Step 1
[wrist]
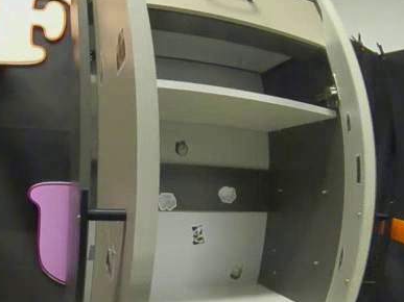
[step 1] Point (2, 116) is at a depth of 26.4 inches.
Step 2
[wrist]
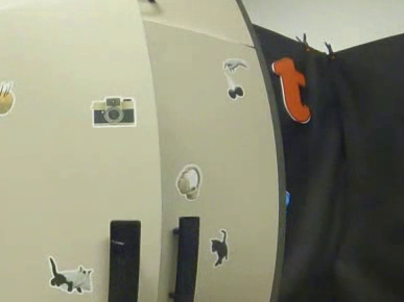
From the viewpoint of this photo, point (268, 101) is 22.3 inches away.
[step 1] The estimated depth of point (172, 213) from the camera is 29.0 inches.
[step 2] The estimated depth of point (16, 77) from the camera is 14.0 inches.
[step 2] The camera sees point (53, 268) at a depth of 12.7 inches.
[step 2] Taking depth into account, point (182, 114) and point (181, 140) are 1.7 inches apart.
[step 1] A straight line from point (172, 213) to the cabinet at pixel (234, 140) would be 10.2 inches long.
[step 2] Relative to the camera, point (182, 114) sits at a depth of 18.7 inches.
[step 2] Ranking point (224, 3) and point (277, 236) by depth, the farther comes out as point (224, 3).
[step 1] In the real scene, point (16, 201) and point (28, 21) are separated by 20.6 inches, point to point.
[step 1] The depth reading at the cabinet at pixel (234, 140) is 33.2 inches.
